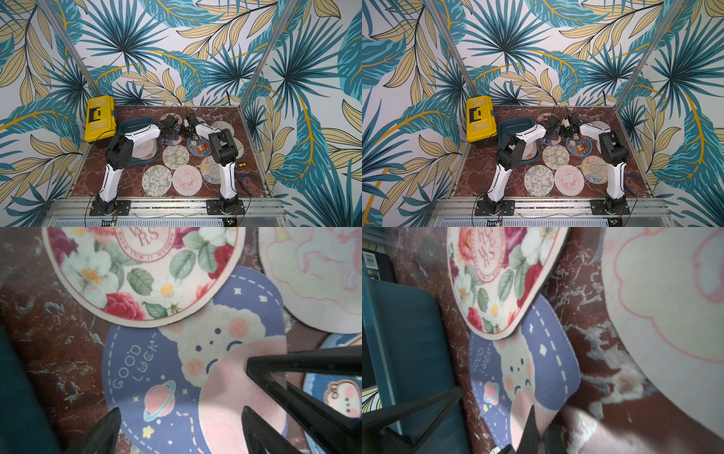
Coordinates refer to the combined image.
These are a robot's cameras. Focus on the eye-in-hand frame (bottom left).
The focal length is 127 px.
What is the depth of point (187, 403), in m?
0.120
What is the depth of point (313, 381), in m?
0.129
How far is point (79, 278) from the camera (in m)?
0.113
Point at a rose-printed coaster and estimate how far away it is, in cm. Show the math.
Location: (140, 276)
Edges: (58, 277), (227, 277)
Size in pixels = 227 − 58 = 169 px
True size ≈ 15.2 cm
Depth = focal length × true size / size in pixels = 127 × 15.2 / 169 = 11.4 cm
